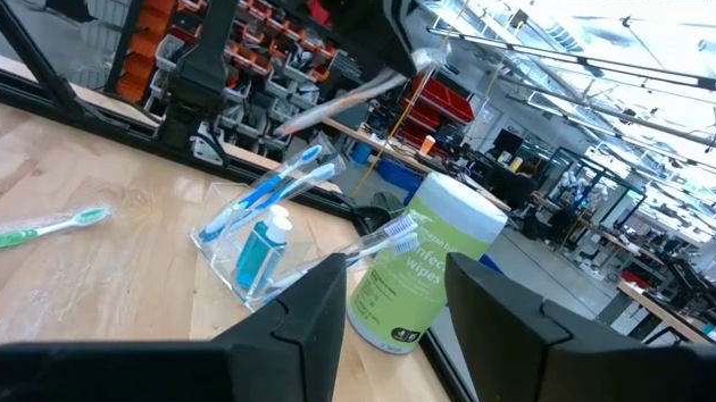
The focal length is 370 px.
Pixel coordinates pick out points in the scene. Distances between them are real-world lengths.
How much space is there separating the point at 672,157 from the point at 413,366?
685.3 cm

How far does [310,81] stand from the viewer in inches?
85.28

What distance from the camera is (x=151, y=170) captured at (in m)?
0.542

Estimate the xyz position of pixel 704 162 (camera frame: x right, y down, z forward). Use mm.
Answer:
(4877, -536, 5093)

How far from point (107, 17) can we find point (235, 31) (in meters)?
0.907

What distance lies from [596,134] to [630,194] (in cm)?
106.7

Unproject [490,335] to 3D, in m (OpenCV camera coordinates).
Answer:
(0.028, 0.028, 0.076)

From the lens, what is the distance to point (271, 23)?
199.8 centimetres

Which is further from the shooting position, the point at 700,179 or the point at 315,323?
the point at 700,179

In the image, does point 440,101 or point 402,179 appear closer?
point 402,179

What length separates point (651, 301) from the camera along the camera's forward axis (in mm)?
2073

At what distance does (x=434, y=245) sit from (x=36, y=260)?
14.69 inches

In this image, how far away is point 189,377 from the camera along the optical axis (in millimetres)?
35

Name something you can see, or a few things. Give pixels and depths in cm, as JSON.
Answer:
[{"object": "blue toothpaste tube", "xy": [264, 250], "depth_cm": 39.8}]

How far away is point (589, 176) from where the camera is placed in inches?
227.34

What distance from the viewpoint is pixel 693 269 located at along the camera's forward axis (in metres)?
2.277

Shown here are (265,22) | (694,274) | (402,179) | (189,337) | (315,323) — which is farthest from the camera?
(402,179)

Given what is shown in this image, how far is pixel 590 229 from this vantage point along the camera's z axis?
5800 mm
